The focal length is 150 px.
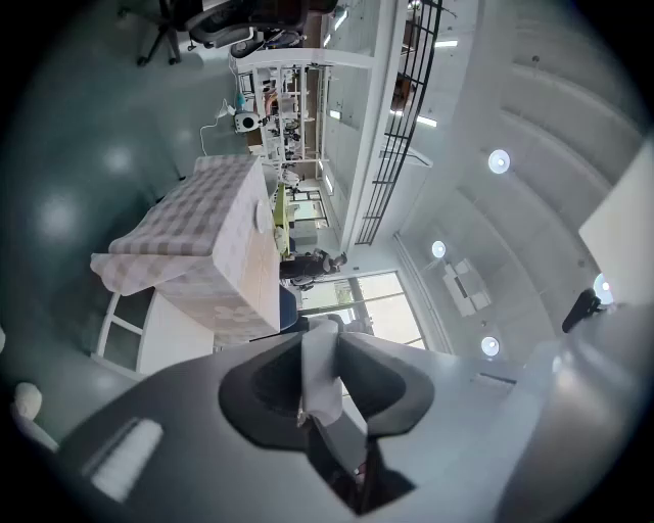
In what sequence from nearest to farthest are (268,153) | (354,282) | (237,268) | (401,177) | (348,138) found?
(237,268) < (268,153) < (348,138) < (401,177) < (354,282)

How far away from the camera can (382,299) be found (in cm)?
462.9

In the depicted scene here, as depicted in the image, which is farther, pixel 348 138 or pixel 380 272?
pixel 380 272

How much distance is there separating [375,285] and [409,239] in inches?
87.66

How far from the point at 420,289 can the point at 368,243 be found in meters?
2.43

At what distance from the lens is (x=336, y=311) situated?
4376mm

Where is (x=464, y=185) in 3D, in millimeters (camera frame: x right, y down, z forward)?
(3760, -2006, 3188)

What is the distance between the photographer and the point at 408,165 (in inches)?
136.12

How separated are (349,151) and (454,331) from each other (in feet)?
18.12

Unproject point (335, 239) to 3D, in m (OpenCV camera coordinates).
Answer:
(0.283, -0.674, 5.562)

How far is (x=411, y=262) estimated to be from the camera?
4.67m

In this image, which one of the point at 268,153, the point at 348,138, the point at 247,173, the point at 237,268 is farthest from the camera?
the point at 348,138

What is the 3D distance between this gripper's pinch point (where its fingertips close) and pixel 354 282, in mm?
4971

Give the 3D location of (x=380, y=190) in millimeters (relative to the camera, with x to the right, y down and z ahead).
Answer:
(1446, -1857, 3914)

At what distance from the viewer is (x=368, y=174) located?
10.656 feet

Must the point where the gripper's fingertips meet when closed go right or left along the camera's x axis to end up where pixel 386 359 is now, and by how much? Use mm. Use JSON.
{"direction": "right", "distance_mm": 19}

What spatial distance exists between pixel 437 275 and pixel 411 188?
2833 mm

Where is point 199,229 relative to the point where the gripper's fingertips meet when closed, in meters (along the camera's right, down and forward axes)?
(-0.302, -0.119, 0.182)

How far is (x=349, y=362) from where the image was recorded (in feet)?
0.27

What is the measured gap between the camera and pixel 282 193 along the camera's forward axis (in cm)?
211.2

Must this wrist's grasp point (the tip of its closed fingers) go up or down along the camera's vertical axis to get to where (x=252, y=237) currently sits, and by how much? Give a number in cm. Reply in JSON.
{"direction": "up", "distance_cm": 13.2}

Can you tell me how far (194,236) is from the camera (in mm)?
275

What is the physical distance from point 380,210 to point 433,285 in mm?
2851

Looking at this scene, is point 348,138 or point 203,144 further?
point 348,138

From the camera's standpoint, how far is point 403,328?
163.36 inches

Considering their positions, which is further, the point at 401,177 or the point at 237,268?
the point at 401,177

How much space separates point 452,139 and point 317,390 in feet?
16.55
